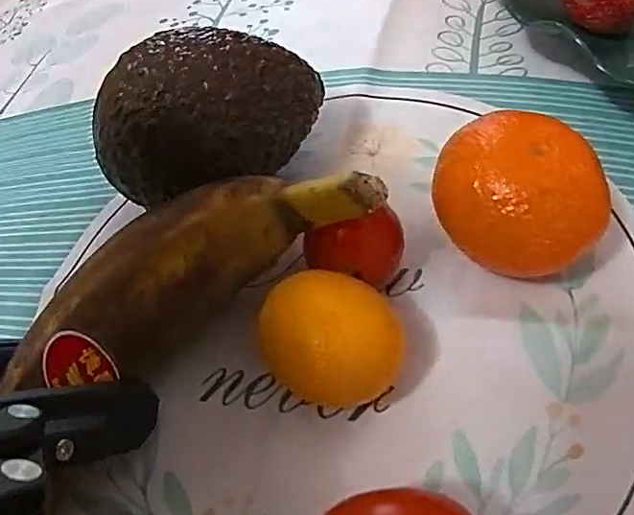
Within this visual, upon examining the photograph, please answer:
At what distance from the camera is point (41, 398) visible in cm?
11.6

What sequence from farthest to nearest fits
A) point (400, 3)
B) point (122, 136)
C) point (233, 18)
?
1. point (233, 18)
2. point (400, 3)
3. point (122, 136)

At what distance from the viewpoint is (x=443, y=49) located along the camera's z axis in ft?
0.747

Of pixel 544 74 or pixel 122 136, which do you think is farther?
pixel 544 74

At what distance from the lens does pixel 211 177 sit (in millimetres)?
163

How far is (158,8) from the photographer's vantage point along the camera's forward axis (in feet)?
1.043

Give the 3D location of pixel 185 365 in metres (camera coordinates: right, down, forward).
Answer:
(-0.038, 0.030, 0.164)

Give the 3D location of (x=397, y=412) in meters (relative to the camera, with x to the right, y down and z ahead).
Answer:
(0.020, 0.038, 0.140)

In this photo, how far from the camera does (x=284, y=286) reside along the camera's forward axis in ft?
0.459

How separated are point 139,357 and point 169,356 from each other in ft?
0.076

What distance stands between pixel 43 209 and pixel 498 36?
0.654 ft

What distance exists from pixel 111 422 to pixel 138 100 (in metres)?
0.087

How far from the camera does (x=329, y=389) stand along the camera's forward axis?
128mm

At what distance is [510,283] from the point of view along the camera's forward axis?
15.4 centimetres

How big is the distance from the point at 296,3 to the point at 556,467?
246 millimetres

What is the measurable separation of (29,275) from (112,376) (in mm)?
92

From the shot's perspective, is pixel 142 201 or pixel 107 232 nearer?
pixel 142 201

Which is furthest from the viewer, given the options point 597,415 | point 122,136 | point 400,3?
point 400,3

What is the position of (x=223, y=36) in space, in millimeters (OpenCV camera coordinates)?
(-29, -68, 168)

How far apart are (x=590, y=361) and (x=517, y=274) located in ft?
0.096

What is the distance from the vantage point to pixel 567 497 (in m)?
0.117

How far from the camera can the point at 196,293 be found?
0.143 meters

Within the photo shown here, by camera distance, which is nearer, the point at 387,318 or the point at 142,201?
the point at 387,318
